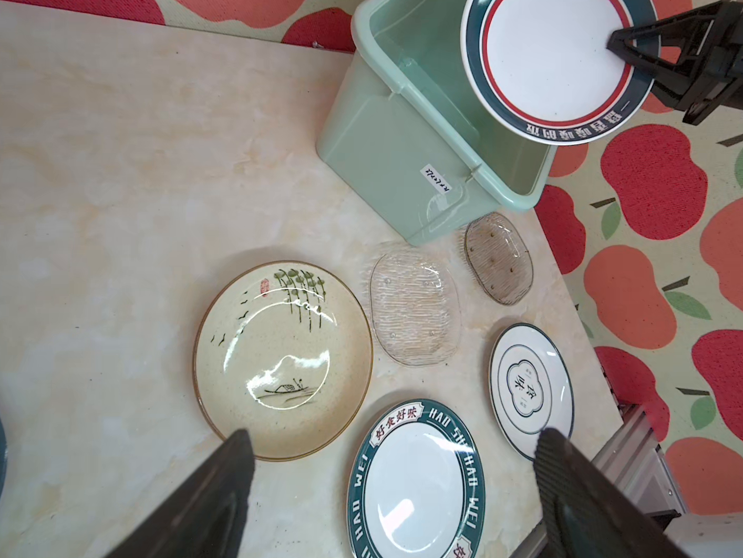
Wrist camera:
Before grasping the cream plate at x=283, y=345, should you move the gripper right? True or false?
False.

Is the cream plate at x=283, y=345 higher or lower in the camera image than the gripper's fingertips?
The cream plate at x=283, y=345 is higher in the camera image.

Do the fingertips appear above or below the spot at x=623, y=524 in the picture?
In the picture, the fingertips are above the spot at x=623, y=524.

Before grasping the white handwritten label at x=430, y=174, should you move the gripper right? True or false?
True.

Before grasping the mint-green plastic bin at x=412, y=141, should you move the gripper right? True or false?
True.

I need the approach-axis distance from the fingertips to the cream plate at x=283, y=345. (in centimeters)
23.0 cm more.

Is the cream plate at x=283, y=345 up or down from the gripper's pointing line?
It's down.

